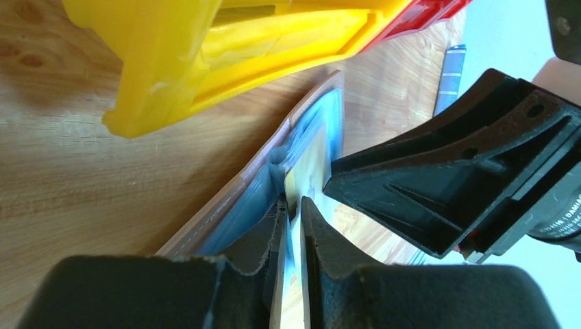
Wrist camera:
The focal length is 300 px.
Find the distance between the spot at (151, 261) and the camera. about 3.3 cm
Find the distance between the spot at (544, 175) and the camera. about 14.4 cm
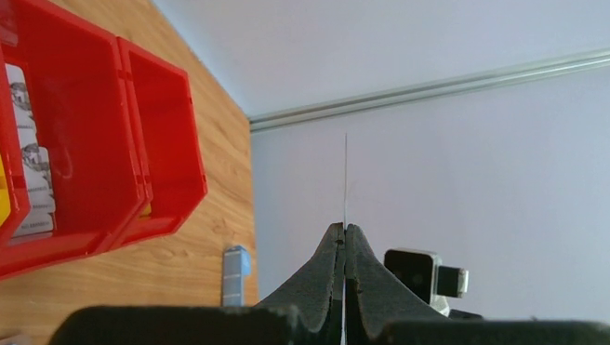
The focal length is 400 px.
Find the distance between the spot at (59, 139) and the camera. about 35.4 cm
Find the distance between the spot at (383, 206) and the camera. about 81.7 cm
